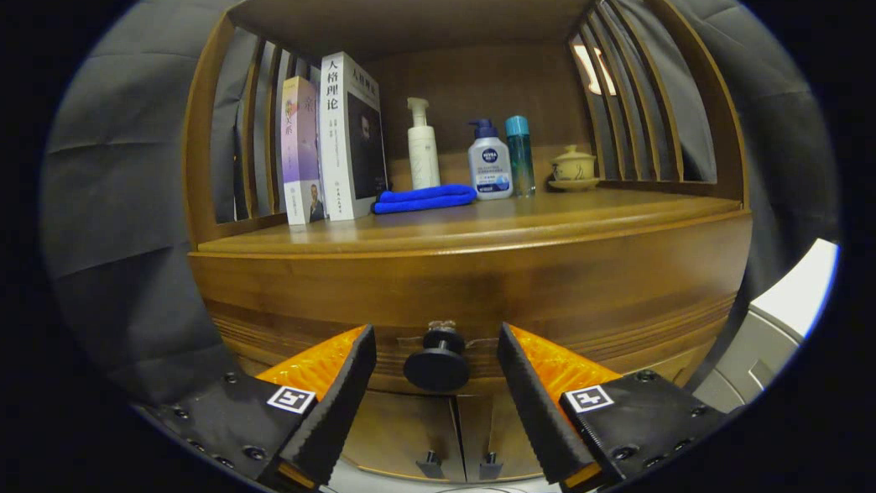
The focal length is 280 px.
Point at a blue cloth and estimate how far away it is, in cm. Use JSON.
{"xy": [445, 196], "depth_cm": 34.7}
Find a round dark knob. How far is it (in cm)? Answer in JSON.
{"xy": [437, 368], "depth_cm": 13.3}
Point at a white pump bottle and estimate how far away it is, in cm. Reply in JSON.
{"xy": [422, 135], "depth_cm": 38.6}
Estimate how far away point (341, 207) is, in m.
0.317
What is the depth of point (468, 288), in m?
0.164
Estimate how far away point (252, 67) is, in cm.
26.6
